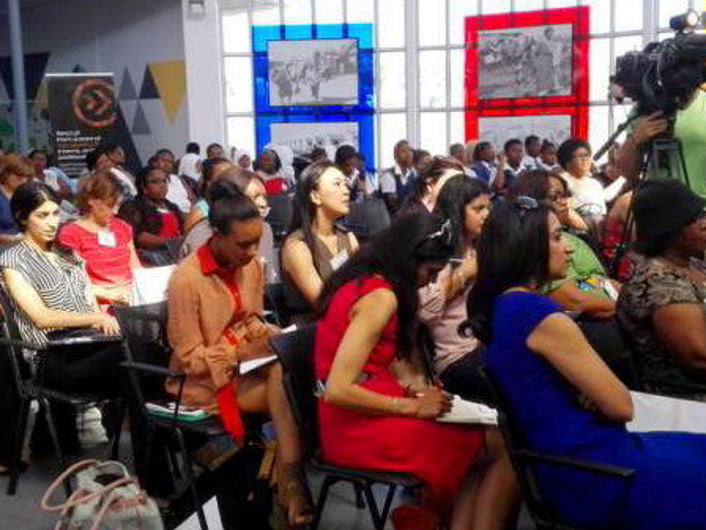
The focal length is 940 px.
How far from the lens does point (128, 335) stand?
3230mm

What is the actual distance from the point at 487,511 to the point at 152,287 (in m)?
1.93

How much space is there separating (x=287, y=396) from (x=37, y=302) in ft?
4.73

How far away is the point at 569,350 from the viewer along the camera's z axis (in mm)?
2123

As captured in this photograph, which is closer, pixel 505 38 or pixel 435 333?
pixel 435 333

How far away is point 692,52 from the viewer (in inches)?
134

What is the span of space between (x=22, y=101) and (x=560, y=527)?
10.2m

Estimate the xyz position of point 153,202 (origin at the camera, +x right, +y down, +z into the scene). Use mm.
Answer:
(-1340, -419, 6306)

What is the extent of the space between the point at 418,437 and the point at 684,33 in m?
1.91

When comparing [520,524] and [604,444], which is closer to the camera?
[604,444]

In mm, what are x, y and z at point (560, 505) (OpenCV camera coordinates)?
(482, 559, 2215)

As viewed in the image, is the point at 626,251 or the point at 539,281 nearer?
the point at 539,281

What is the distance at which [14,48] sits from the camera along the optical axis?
35.2 feet

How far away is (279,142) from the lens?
15001 mm

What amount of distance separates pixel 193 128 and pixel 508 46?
17.1ft

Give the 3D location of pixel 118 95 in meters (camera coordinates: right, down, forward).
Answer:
(-4.09, -2.96, 16.37)

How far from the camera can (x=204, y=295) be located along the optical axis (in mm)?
3075

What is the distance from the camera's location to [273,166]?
1059cm

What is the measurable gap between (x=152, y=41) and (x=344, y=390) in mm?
14190

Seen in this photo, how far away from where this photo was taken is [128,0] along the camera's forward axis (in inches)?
628

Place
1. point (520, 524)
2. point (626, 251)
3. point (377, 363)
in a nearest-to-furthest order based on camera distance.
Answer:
1. point (377, 363)
2. point (520, 524)
3. point (626, 251)

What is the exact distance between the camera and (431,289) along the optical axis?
10.9 ft

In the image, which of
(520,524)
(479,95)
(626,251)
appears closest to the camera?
(520,524)
